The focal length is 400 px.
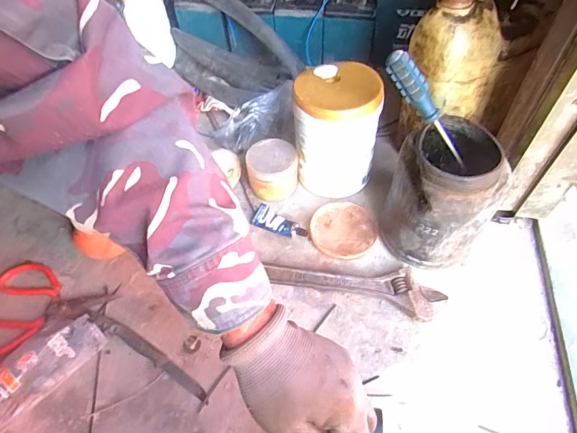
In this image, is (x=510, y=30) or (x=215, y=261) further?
(x=510, y=30)

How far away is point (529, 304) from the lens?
1.706ft

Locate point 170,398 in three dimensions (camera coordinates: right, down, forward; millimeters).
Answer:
(-143, 221, 484)

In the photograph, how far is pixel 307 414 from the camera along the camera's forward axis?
28.0cm

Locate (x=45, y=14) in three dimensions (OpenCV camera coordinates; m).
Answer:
(-0.136, -0.113, 0.223)

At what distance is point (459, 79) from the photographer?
540 millimetres

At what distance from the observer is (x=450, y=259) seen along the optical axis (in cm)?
53.6

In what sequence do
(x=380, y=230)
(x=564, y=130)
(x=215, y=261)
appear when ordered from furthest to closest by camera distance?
(x=380, y=230) → (x=564, y=130) → (x=215, y=261)

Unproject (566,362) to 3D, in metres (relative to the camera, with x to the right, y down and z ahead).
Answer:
(0.331, 0.174, 0.475)

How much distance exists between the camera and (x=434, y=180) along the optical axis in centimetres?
45.8

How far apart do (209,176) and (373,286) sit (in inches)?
12.58

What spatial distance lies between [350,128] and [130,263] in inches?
15.21

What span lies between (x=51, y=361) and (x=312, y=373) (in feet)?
1.215

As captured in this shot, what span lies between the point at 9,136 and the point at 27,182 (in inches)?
2.65

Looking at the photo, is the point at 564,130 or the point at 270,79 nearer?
the point at 564,130

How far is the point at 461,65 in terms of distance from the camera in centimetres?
52.4

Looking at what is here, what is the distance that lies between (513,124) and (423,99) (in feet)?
0.461

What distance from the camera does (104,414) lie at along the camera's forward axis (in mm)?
481

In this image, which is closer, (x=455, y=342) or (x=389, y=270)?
(x=455, y=342)

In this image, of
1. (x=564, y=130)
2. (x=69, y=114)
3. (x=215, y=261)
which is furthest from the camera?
(x=564, y=130)

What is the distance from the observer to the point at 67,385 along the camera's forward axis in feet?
1.642

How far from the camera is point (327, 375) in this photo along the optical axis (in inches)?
11.53

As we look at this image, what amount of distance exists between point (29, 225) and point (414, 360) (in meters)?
0.626
